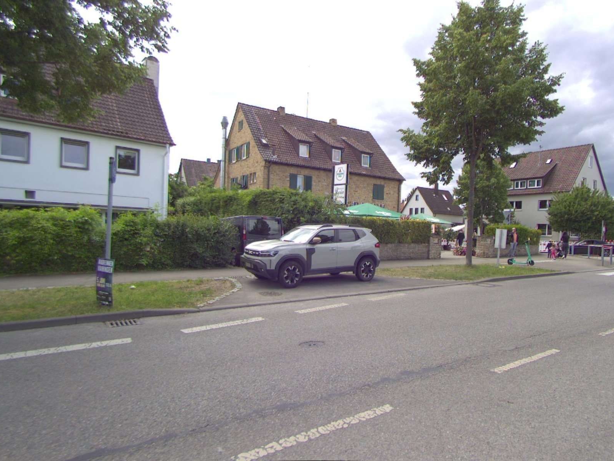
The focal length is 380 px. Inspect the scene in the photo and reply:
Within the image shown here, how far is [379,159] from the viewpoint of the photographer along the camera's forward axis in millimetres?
38049

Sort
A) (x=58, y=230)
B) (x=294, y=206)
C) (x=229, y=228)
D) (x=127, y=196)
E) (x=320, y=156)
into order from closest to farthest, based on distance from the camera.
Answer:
(x=58, y=230) < (x=229, y=228) < (x=294, y=206) < (x=127, y=196) < (x=320, y=156)

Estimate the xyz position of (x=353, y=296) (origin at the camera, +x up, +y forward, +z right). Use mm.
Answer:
(-1477, 8800, 1080)

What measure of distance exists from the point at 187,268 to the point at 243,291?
413cm

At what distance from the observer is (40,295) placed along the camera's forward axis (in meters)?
7.75

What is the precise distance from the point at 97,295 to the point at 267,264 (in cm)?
387

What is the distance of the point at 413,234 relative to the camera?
1977cm

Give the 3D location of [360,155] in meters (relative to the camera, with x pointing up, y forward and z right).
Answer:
(6.87, 36.03, 5.11)

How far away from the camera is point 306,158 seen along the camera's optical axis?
32.1 meters

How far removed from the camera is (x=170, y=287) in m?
9.28

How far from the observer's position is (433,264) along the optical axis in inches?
607

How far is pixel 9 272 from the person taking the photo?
34.1ft

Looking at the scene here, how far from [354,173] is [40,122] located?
2349cm

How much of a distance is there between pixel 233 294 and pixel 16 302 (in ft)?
12.7

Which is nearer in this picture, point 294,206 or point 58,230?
point 58,230

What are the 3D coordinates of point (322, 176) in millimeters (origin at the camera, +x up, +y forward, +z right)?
(4526, 32764, 1345)

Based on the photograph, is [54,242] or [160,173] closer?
[54,242]

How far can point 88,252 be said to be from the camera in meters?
11.5

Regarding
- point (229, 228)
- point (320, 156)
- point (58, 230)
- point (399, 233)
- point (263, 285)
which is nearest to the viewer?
point (263, 285)

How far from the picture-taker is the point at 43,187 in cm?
1925

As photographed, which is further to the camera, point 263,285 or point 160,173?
point 160,173

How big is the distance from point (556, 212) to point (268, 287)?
43.4m

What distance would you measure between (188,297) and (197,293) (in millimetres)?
855
